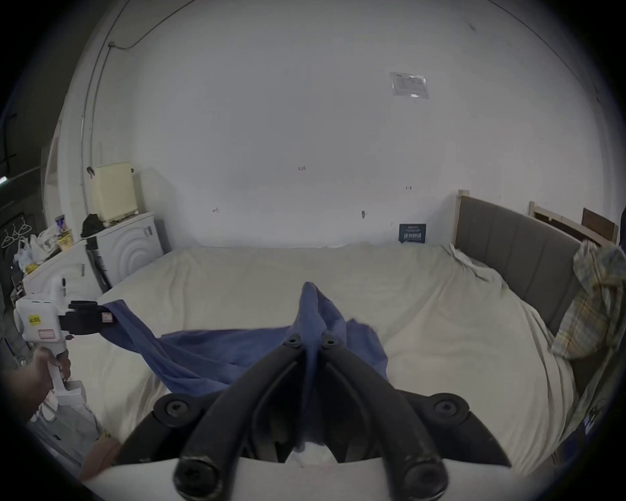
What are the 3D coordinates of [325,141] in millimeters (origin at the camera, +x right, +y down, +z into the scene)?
(71, -600, 941)

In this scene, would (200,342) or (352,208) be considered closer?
(200,342)

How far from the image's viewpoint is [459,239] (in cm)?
86.7

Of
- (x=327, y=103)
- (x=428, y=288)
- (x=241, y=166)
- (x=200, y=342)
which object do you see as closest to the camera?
(x=200, y=342)

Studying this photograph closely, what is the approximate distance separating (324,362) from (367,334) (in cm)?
39.9

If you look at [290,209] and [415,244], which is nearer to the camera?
[415,244]

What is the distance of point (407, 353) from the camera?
377 millimetres

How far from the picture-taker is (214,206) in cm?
119.0

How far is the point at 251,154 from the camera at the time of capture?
1.019 meters

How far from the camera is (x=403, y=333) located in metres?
0.435

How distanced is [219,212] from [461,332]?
1.422m

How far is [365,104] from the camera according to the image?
0.821 meters

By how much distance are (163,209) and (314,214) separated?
4.289 ft

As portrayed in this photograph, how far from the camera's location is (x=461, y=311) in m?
0.453

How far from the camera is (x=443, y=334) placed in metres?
0.402

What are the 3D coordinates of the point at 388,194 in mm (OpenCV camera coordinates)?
(431, -316, 1000)

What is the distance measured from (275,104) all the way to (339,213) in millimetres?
763

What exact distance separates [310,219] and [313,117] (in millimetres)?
598

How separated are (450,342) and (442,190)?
2.991 feet

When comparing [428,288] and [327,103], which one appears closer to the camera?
[428,288]

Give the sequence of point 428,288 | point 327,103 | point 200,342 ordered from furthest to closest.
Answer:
point 327,103
point 428,288
point 200,342

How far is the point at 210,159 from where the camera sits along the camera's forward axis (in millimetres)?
1062

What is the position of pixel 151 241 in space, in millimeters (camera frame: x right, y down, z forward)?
(-1278, -70, 1148)
